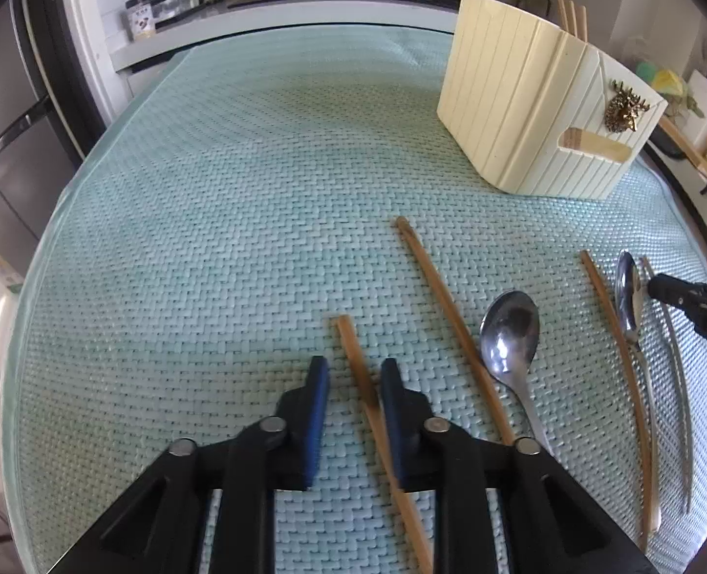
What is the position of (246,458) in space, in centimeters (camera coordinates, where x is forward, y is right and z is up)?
(6.2, -2.6, -4.2)

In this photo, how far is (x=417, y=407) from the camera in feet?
0.28

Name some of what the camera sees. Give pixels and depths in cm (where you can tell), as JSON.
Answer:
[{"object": "small spoon", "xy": [628, 300]}, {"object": "holder", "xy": [525, 110], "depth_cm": 13.2}, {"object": "big spoon", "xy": [511, 334], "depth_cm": 11.4}, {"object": "wooden chopstick", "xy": [346, 332], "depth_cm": 13.1}, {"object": "fridge", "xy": [8, 129]}, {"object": "pale green woven mat", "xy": [198, 222], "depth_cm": 16.2}]

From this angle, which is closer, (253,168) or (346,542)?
(346,542)

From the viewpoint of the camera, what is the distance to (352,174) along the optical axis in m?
0.18

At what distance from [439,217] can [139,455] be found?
0.20 metres

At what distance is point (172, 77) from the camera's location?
0.30 meters

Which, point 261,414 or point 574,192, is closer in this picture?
point 261,414

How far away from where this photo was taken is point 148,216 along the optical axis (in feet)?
0.54

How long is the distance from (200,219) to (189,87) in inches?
9.86

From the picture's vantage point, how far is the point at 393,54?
0.32 m

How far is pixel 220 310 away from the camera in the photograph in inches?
5.35

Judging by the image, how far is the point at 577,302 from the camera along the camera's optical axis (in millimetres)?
145

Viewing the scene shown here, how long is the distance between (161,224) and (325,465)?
16.6 centimetres

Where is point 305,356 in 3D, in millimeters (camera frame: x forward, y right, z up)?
(128, -21, -30)

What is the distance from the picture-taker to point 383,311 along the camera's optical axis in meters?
0.14

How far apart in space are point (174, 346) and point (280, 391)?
58 mm

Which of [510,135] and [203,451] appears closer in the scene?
[203,451]
